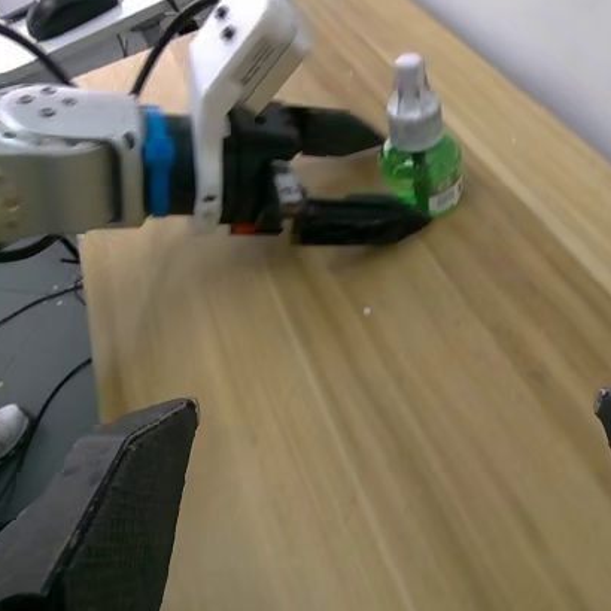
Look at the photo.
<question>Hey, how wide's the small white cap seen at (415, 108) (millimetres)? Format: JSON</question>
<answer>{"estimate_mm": 26}</answer>
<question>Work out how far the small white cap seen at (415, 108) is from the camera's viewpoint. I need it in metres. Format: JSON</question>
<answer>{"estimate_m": 0.283}</answer>
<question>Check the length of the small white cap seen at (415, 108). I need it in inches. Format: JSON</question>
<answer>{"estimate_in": 1.8}</answer>
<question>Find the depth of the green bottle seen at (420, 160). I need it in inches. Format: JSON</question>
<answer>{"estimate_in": 11.9}</answer>
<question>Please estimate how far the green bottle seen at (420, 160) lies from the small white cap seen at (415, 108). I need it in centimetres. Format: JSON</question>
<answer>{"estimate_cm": 2.8}</answer>
